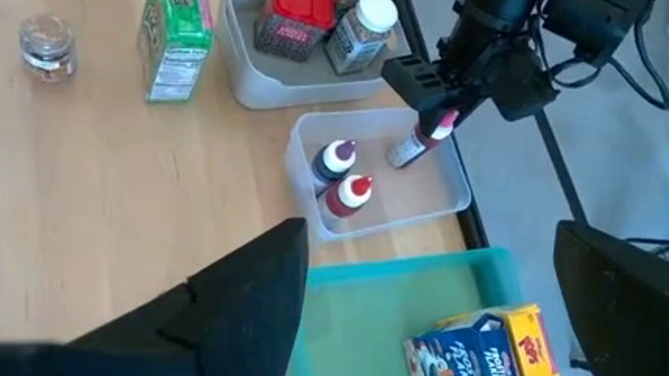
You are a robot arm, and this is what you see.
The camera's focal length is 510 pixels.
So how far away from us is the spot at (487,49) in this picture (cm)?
42.5
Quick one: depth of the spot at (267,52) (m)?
0.583
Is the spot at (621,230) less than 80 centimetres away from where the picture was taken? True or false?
False
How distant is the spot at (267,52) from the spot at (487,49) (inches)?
10.4
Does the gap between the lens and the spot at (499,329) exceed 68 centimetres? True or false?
False
